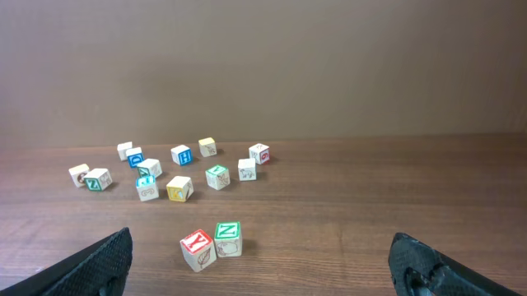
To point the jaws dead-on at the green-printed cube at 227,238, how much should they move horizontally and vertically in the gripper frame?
Left by 4.1 cm; down by 16.1 cm.

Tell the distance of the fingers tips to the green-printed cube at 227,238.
Approx. 24.1 cm.

